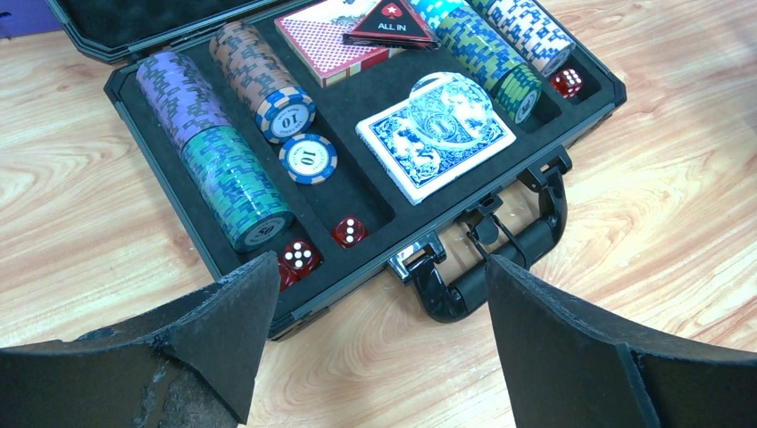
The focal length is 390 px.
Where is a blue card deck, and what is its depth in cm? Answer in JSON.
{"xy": [436, 134], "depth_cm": 25.0}
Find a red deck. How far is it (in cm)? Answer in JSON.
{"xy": [323, 40], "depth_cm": 27.4}
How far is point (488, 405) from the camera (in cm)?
25.2
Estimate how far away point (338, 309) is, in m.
0.264
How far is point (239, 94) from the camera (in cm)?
25.3
